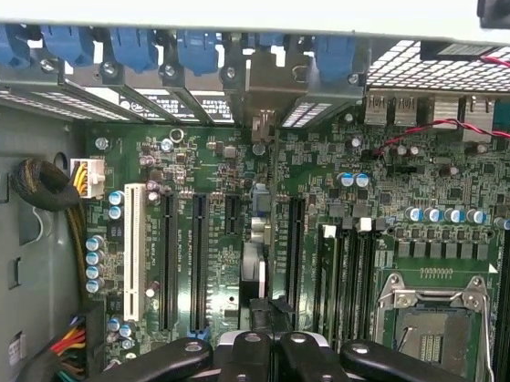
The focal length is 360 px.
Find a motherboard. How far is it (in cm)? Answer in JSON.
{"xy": [377, 232], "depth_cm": 21.9}
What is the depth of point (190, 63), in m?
0.110
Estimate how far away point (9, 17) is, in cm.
7.8
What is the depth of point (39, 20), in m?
0.078
